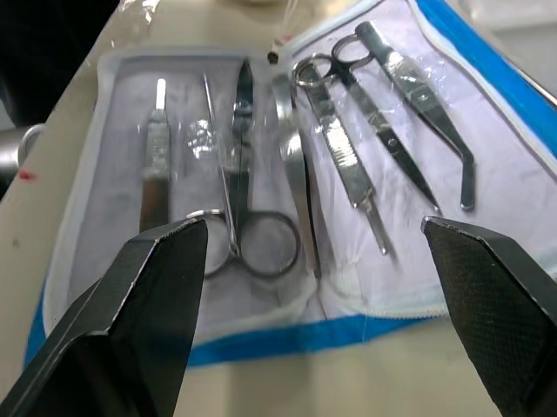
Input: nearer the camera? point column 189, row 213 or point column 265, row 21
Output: point column 189, row 213
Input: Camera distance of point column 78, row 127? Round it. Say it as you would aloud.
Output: fifteen centimetres
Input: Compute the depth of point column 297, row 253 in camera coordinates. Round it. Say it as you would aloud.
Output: eleven centimetres
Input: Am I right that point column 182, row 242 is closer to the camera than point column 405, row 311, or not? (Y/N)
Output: Y
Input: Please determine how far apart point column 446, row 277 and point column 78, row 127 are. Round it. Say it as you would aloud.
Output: sixteen centimetres
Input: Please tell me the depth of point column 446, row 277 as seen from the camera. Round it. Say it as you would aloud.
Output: nine centimetres
